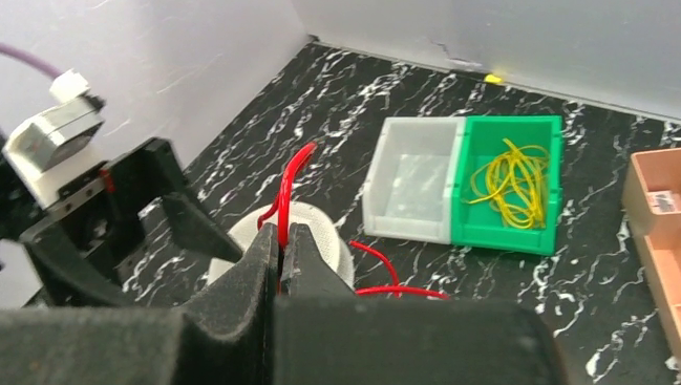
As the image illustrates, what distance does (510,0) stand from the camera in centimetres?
68.9

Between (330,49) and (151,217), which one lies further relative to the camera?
(330,49)

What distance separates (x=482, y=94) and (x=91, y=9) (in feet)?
2.197

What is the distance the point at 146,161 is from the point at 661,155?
21.64 inches

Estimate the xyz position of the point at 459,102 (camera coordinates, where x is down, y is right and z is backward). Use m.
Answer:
(-0.155, 0.202, -0.792)

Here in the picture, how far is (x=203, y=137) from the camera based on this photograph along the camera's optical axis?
0.946 meters

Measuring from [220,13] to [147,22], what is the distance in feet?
0.517

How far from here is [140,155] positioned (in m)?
0.353

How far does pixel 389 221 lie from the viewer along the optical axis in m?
0.638

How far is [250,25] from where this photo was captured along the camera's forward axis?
37.54 inches

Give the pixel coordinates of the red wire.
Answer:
(292, 175)

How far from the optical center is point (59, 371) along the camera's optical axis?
0.029 meters

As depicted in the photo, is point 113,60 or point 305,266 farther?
point 113,60

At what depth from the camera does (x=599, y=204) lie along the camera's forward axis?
61.0 cm

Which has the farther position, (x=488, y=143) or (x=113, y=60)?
(x=113, y=60)

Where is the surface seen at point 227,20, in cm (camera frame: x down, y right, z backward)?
(-35.3, -23.3, -90.6)

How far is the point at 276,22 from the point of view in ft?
3.283

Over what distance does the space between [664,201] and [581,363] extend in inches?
8.80
